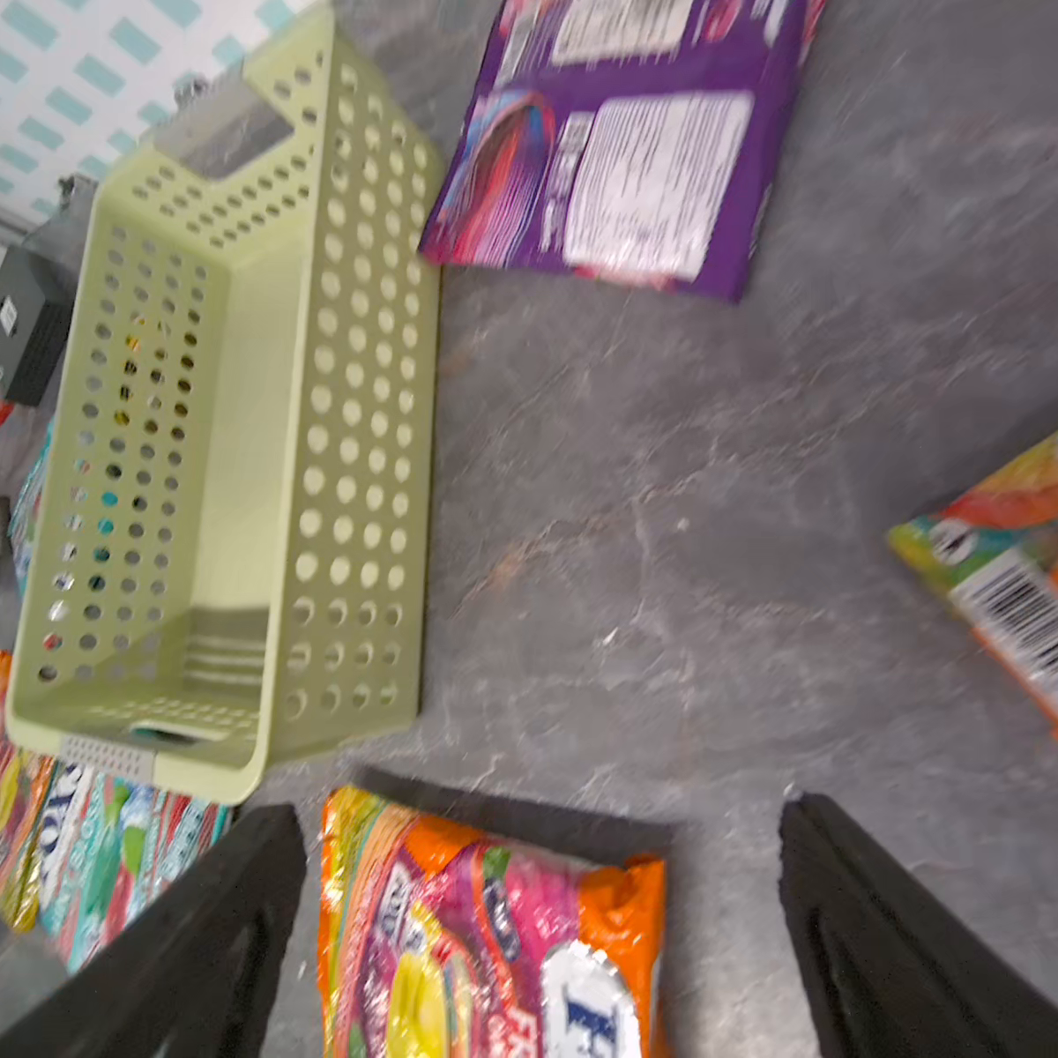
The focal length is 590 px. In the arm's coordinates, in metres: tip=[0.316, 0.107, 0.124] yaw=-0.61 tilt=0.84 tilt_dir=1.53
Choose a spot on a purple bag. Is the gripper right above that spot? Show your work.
Purple bag: pixel (617, 156)
Going straight down, the gripper lands at: (727, 752)
Error right in the picture ≈ -0.024 m
Error up in the picture ≈ 0.208 m
Picture right, in the arm's axes = (cos(yaw), sin(yaw)) = (cos(-0.61), sin(-0.61)) = (0.820, -0.573)
Picture up, in the arm's axes = (-sin(yaw), cos(yaw)) = (0.573, 0.820)
Move = error right × picture right + error up × picture up = -0.024 × (0.820, -0.573) + 0.208 × (0.573, 0.820) = (0.100, 0.184) m
Target = tip + move = (0.316, 0.107) + (0.100, 0.184) = (0.416, 0.291) m
Length of the move = √(0.100² + 0.184²) = 0.209 m
Lined up (within 0.02 m)? 0.209 ≥ 0.02, so no
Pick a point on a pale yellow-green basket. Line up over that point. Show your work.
Pale yellow-green basket: pixel (218, 641)
Going straight down, the gripper lands at: (727, 752)
Error right in the picture ≈ -0.291 m
Error up in the picture ≈ 0.034 m
Picture right, in the arm's axes = (cos(yaw), sin(yaw)) = (cos(-0.61), sin(-0.61)) = (0.820, -0.573)
Picture up, in the arm's axes = (-sin(yaw), cos(yaw)) = (0.573, 0.820)
Move = error right × picture right + error up × picture up = -0.291 × (0.820, -0.573) + 0.034 × (0.573, 0.820) = (-0.219, 0.195) m
Target = tip + move = (0.316, 0.107) + (-0.219, 0.195) = (0.097, 0.302) m
Length of the move = √((-0.219)² + 0.195²) = 0.293 m
Lined up to begin with (within 0.02 m)? 0.293 ≥ 0.02, so no
